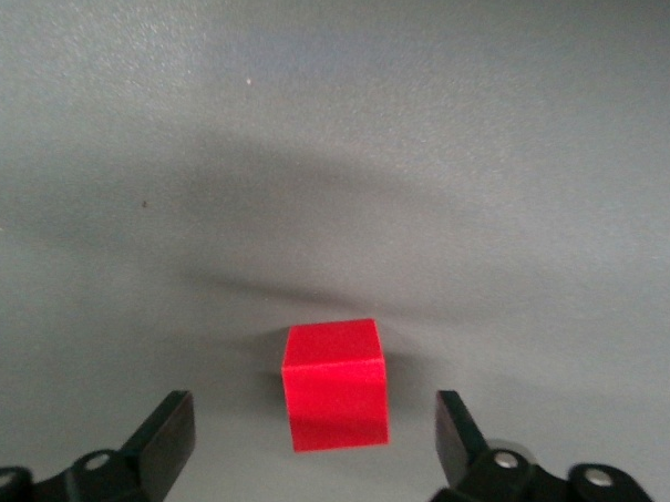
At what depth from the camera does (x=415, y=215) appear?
6.74 inches

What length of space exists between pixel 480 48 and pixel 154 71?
12.0cm

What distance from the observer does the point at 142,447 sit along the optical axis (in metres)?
0.115

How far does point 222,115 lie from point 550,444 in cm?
20.1

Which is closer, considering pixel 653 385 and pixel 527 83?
pixel 527 83

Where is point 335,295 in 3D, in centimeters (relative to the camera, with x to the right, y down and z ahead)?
(0.0, 1.8, 17.7)

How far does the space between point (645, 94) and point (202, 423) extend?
0.734 feet

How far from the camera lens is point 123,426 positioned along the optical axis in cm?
18.5

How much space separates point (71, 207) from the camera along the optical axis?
0.166 meters

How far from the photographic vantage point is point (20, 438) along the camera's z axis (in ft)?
0.602

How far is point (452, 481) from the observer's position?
12.6cm

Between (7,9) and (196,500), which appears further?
(196,500)

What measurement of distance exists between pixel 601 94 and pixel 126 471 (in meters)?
0.200

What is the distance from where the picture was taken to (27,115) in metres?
0.158

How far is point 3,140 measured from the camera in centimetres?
16.0

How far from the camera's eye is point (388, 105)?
0.532 feet

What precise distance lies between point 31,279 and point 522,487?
18.6cm

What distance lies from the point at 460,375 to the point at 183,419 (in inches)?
4.49

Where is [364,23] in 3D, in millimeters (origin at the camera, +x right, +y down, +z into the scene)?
(11, -82, 156)

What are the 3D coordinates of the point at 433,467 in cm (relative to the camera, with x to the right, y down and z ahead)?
(4.5, 9.8, 19.2)

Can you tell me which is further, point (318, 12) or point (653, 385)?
point (653, 385)
